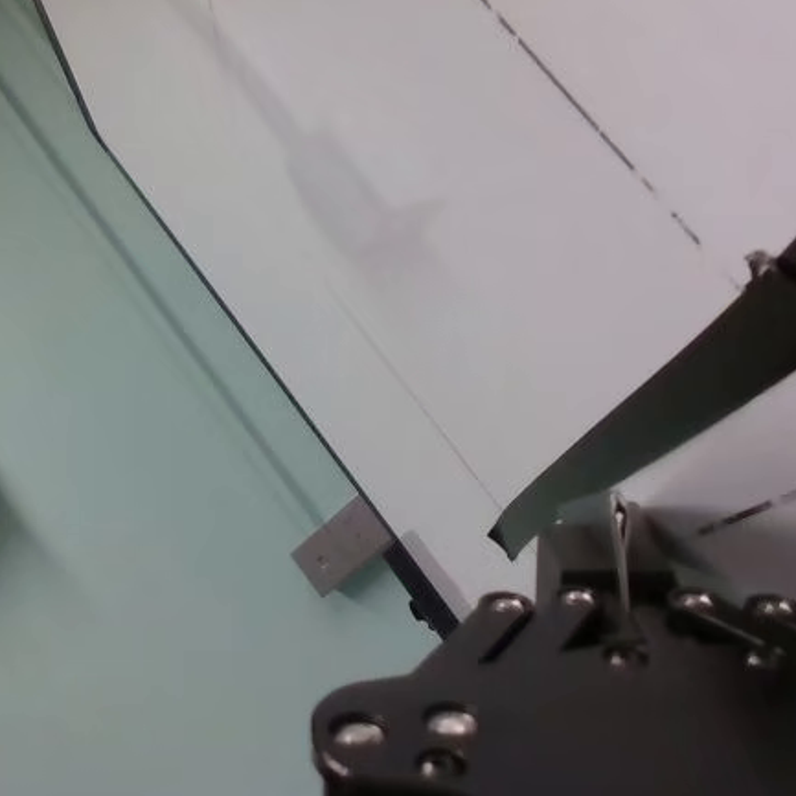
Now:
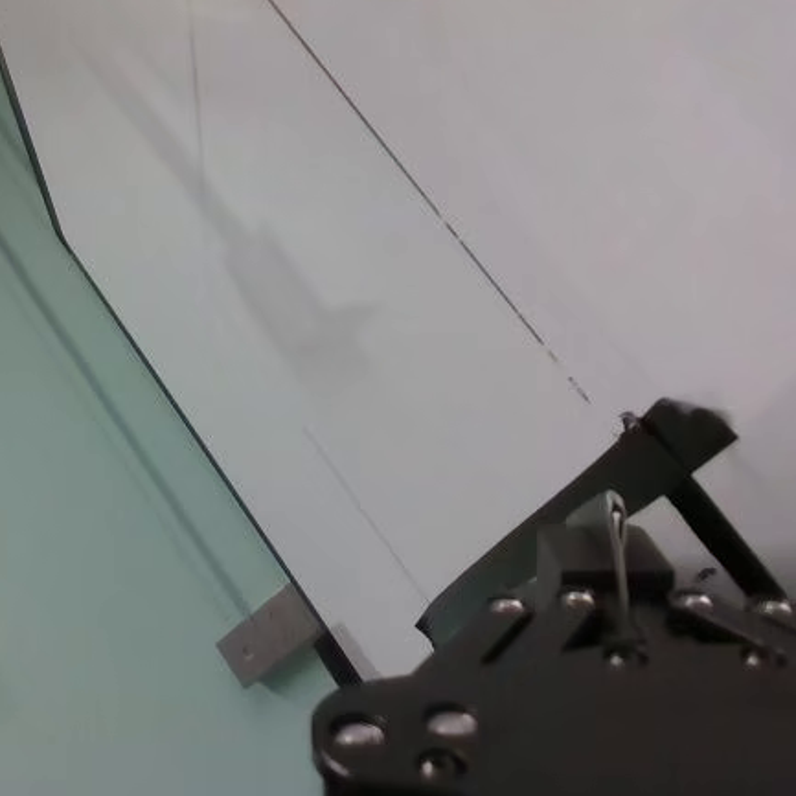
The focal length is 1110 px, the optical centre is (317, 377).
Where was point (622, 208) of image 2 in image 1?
out of view
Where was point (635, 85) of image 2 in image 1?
out of view
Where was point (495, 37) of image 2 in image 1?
out of view
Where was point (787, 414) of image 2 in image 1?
out of view
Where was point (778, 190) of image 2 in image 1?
out of view
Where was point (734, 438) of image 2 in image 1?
out of view
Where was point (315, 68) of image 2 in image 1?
out of view
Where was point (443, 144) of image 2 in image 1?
out of view
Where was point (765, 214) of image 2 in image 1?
out of view
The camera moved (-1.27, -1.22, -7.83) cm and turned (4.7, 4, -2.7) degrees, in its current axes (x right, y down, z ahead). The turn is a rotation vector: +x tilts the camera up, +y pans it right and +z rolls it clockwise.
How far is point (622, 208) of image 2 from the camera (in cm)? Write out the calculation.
Same point in image 1: out of view, so can't triangulate
Estimated depth ≈ 21.0 cm
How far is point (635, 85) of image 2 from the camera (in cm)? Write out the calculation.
Same point in image 1: out of view, so can't triangulate
Estimated depth ≈ 18.7 cm
